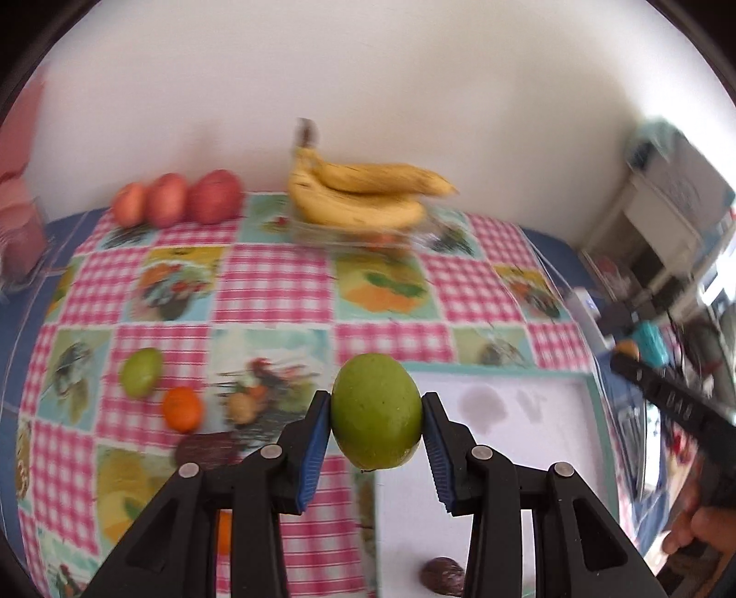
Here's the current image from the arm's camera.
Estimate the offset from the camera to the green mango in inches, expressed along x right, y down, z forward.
(0.1, 1.2, 3.9)
